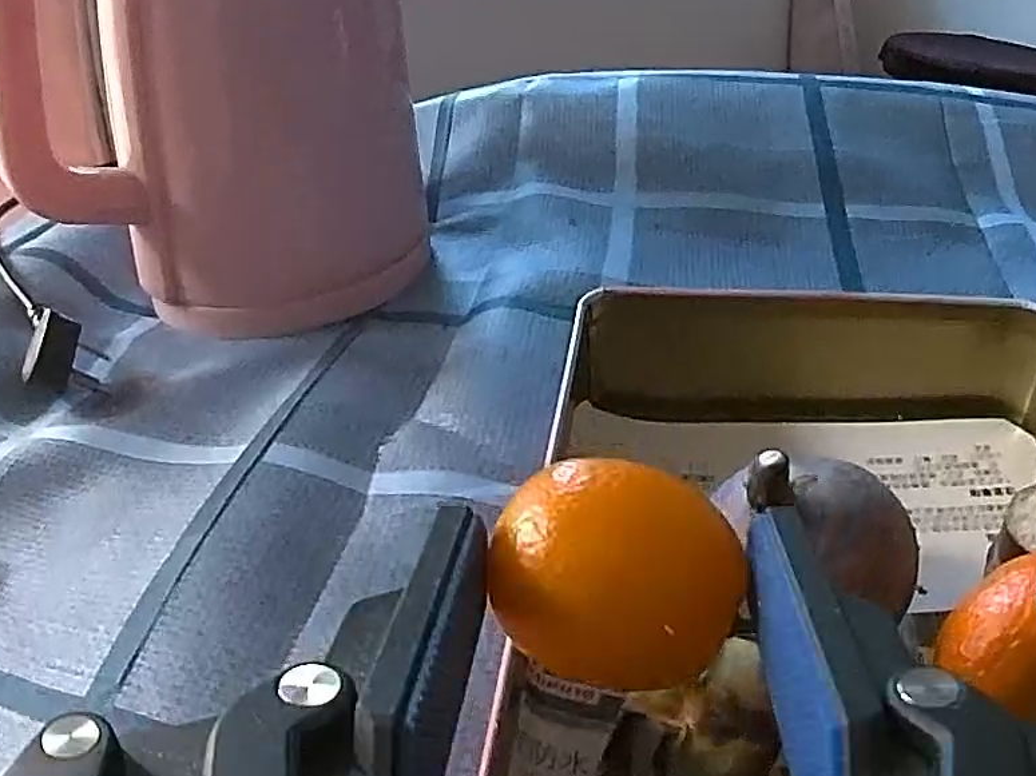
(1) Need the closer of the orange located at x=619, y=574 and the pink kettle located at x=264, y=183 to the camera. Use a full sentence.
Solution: Depth-wise, of the orange located at x=619, y=574 and the pink kettle located at x=264, y=183, the nearer is the orange.
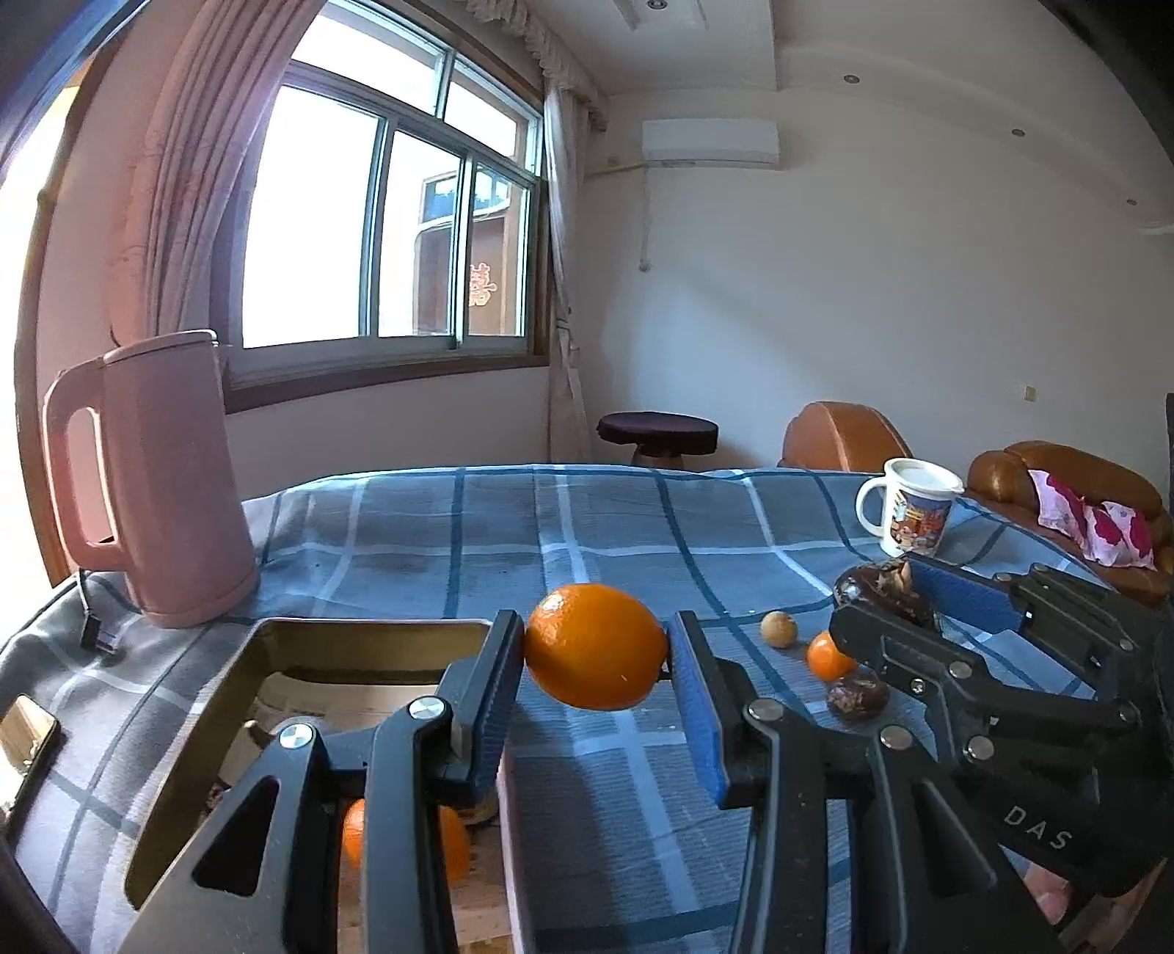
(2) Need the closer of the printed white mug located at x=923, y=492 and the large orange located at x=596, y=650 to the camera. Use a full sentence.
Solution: Depth-wise, of the printed white mug located at x=923, y=492 and the large orange located at x=596, y=650, the nearer is the large orange.
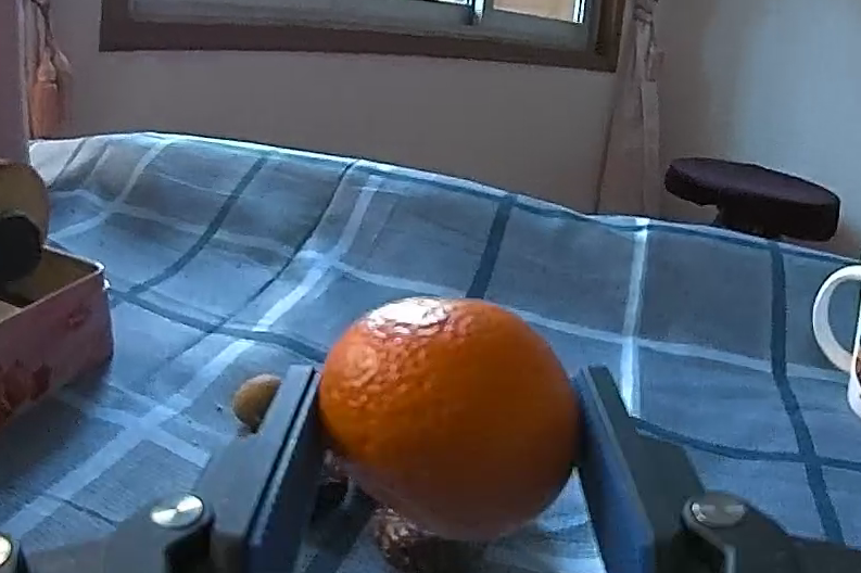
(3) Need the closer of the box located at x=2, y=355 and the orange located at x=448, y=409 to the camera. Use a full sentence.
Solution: Depth-wise, of the box located at x=2, y=355 and the orange located at x=448, y=409, the nearer is the orange.
